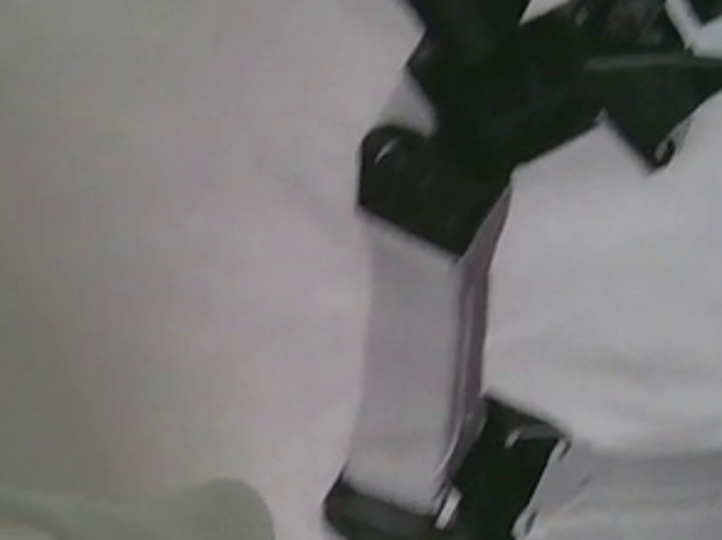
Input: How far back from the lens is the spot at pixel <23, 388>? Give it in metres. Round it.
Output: 0.20 m.
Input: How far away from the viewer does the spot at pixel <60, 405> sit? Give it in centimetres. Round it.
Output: 21 cm.
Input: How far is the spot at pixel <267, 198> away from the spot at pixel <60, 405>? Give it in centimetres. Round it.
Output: 7 cm.
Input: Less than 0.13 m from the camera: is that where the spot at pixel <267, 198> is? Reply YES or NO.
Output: NO.
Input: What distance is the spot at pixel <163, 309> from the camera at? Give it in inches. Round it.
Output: 9 in.
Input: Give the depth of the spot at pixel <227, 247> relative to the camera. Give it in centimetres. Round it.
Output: 23 cm.
